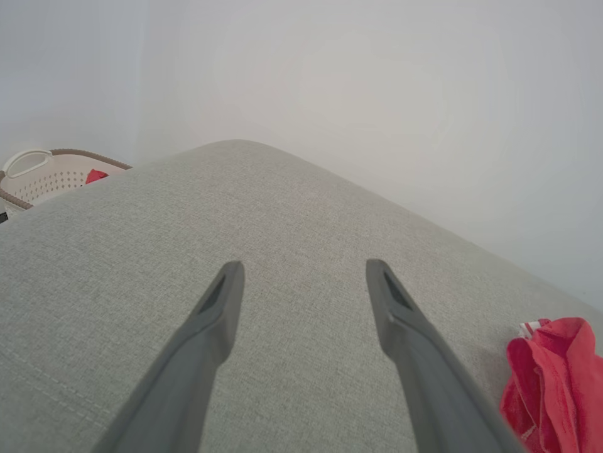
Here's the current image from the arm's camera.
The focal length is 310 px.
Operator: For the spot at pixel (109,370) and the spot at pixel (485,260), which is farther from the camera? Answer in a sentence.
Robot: Checking the spot at pixel (109,370) against the spot at pixel (485,260), the farther from the camera turns out to be the spot at pixel (485,260).
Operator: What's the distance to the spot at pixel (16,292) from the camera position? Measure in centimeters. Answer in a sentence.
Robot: In this image, the depth of the spot at pixel (16,292) is roughly 22.6 cm.
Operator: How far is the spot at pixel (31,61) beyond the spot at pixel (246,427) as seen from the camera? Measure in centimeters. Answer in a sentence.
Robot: Seen from the camera, the spot at pixel (31,61) lies further off than the spot at pixel (246,427) by about 36.7 cm.
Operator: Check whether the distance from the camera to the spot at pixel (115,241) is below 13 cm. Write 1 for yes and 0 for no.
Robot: 0
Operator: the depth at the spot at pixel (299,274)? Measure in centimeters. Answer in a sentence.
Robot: Seen from the camera, the spot at pixel (299,274) lies at a depth of 29.6 cm.
